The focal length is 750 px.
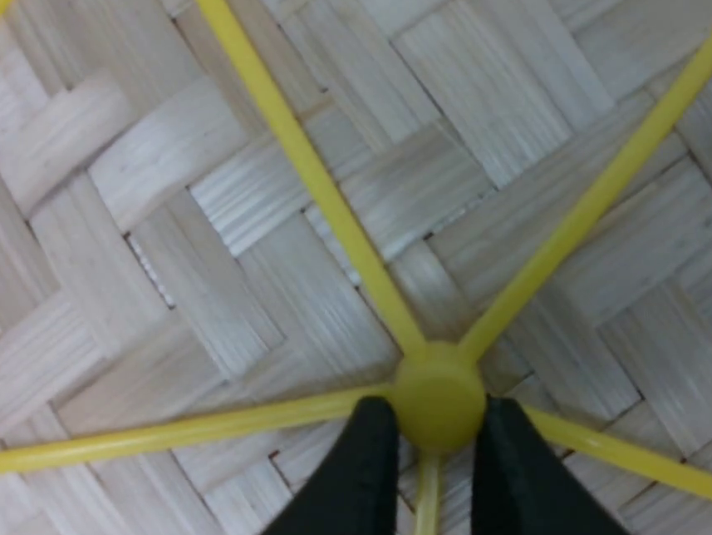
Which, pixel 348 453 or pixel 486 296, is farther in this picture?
pixel 486 296

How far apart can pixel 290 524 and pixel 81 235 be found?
0.280 feet

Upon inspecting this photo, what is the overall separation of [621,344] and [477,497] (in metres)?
0.047

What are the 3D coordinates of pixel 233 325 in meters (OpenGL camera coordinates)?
(-0.023, -0.011, -0.143)

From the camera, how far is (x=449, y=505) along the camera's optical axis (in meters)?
0.129

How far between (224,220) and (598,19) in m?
0.078

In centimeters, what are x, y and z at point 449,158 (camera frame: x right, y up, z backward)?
(1.7, 2.0, -13.9)

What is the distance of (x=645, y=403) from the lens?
0.445 ft

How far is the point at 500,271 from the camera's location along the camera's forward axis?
0.450 ft

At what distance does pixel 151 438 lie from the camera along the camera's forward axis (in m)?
0.143

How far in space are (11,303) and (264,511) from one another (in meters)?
0.062

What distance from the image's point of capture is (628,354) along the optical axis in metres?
0.136

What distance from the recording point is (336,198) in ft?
0.456

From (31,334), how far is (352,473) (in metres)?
0.084

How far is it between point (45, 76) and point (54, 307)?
43 mm

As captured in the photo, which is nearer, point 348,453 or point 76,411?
point 348,453

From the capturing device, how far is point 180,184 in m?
0.143

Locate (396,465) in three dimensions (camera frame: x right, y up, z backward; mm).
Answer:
(6, -27, -103)

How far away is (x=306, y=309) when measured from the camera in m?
0.141

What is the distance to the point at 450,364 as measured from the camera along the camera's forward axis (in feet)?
0.402
